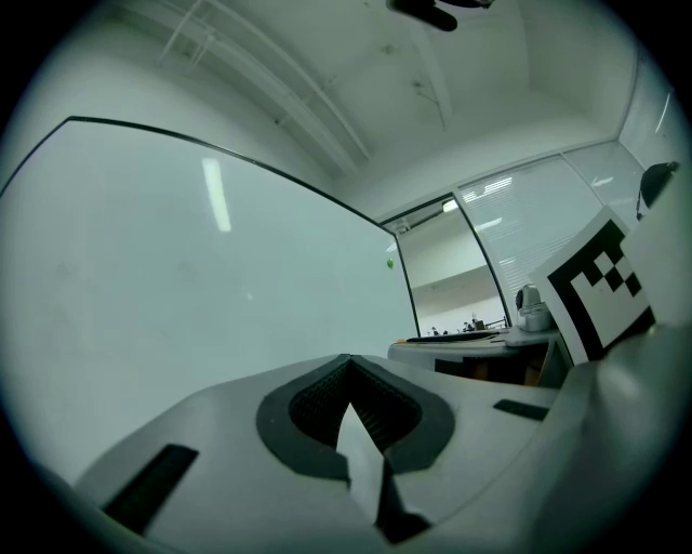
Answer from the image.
### Nearer to camera: pixel (x=418, y=253), or pixel (x=241, y=266)?
Pixel (x=241, y=266).

### How far is pixel (x=378, y=273) away from pixel (x=386, y=304)? (Unit: cm)
10 cm.

### Given pixel (x=470, y=274) and pixel (x=386, y=304), return the one closer to the camera.
Pixel (x=386, y=304).

### What distance separates pixel (x=378, y=273) from the camera? (Unit: cm)
48 cm.

### If I'm looking through this camera, how far away is pixel (x=337, y=140)? (Unit: cm)
172 cm.

### Are the camera and pixel (x=489, y=304) separated by more than 100 cm? Write 1 for yes and 0 for no.
1

### Quick check: how far is pixel (x=418, y=253) from pixel (x=470, y=274)? (Unit: cm)
107 cm.

